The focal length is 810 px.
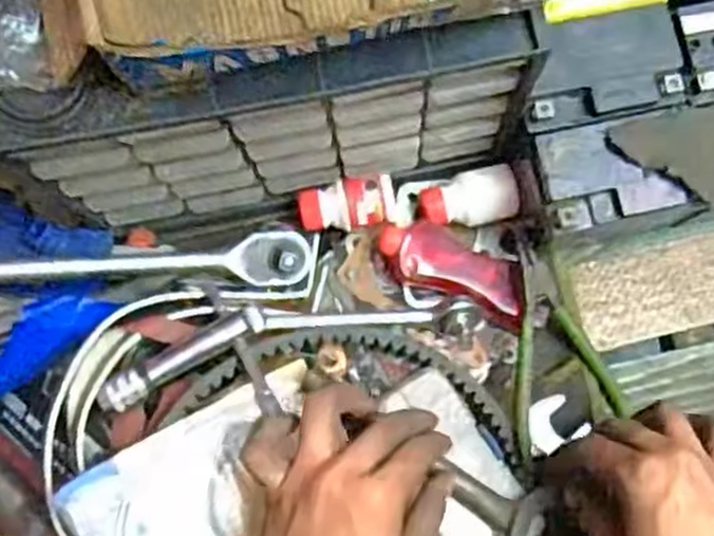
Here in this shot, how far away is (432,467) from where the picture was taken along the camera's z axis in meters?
0.478

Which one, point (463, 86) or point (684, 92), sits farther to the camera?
point (684, 92)

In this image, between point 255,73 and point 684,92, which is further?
point 684,92

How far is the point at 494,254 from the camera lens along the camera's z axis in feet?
1.976

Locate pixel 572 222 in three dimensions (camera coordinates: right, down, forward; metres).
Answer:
(0.138, -0.029, 0.509)

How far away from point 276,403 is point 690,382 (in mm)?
306

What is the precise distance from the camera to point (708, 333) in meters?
0.610

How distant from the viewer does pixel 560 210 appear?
0.508 metres

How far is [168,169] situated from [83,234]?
0.105m

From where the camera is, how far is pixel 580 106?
1.702 feet

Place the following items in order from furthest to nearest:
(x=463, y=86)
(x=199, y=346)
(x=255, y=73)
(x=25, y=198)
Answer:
(x=25, y=198) → (x=199, y=346) → (x=463, y=86) → (x=255, y=73)

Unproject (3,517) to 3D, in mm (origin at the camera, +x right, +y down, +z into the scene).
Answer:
(-224, 158, 538)

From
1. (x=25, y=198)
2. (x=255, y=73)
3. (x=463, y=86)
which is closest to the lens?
(x=255, y=73)

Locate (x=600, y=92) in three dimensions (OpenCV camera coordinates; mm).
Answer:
(159, -114, 515)

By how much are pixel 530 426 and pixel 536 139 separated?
0.199 meters

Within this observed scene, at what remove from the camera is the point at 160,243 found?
588 millimetres

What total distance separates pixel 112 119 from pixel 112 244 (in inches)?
6.59

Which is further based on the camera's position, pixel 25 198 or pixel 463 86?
pixel 25 198

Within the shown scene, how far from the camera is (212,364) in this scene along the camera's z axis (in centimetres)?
52.4

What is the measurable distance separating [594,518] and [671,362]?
180 mm

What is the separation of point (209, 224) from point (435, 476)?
0.803 ft

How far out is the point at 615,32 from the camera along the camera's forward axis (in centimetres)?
52.1

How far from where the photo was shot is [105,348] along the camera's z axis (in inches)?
20.29
